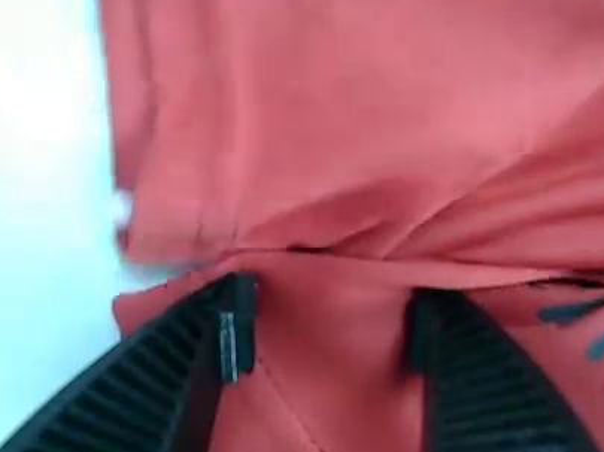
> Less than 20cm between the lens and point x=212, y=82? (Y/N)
Y
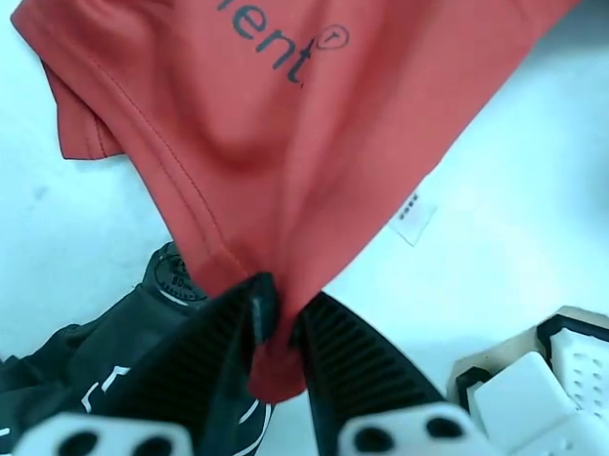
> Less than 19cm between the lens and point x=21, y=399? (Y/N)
N
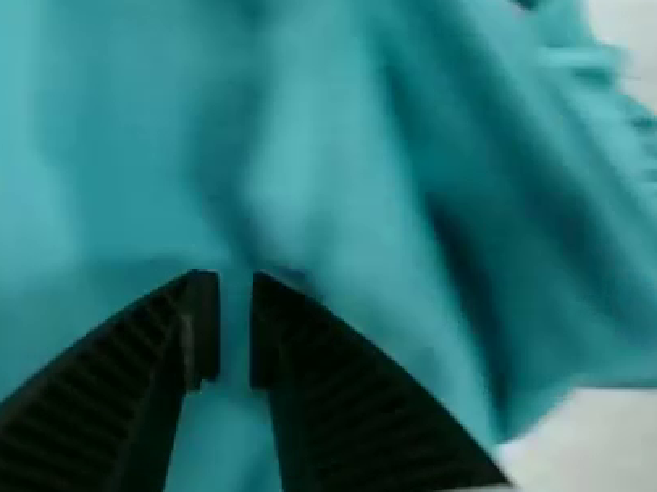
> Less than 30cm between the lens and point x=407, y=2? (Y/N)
Y
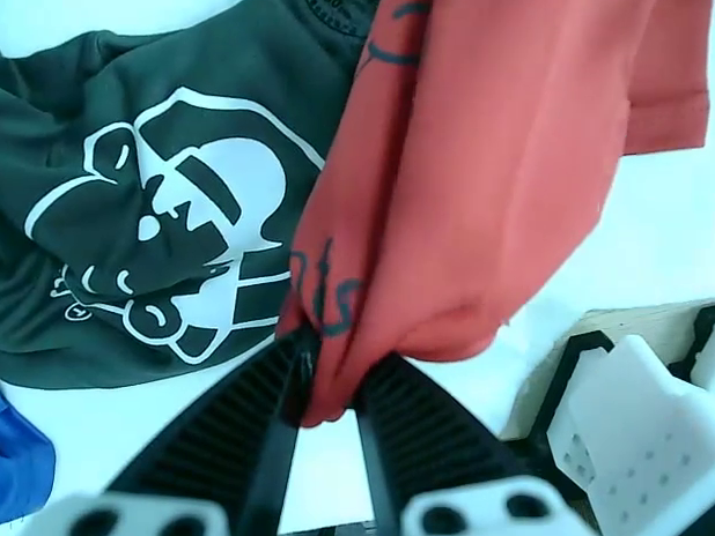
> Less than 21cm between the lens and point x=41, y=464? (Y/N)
N
